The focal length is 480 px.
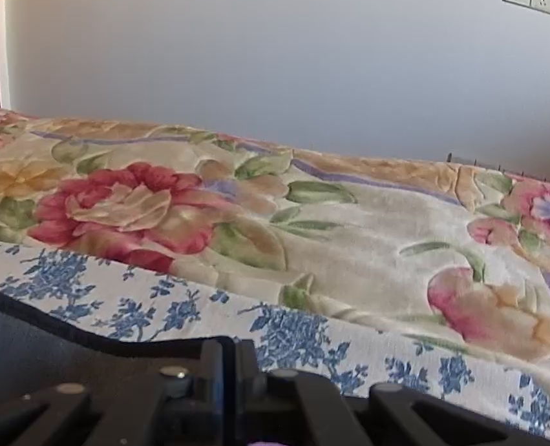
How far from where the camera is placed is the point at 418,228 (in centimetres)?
61.1

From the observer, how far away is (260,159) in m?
0.768

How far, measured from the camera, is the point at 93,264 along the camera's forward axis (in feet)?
1.420

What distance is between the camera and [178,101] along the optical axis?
1635mm

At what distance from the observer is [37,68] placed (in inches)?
67.36

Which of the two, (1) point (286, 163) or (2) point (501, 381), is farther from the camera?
(1) point (286, 163)

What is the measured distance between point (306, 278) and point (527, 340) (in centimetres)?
24.0

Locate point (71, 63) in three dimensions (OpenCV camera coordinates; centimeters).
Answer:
(-77.7, -63.0, 167.0)

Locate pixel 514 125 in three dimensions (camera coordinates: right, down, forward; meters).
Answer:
(0.769, -0.312, 1.376)

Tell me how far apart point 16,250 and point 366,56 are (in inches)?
49.12

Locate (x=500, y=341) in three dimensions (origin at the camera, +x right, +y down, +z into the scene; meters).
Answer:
(0.219, 0.111, 0.415)

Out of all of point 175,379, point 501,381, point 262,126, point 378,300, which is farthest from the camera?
point 262,126

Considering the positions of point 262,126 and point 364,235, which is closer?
point 364,235

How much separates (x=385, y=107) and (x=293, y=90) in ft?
0.987

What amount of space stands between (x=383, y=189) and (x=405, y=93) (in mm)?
860

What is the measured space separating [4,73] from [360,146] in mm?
1481

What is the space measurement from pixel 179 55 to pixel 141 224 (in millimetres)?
1160

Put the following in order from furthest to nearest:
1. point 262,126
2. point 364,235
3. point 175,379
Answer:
point 262,126 > point 364,235 > point 175,379

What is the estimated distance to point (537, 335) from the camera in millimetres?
423

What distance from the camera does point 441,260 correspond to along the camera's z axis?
54.4cm

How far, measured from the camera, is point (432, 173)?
0.748 metres

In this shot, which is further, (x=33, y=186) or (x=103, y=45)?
(x=103, y=45)

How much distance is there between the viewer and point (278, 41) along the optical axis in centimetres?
146.5
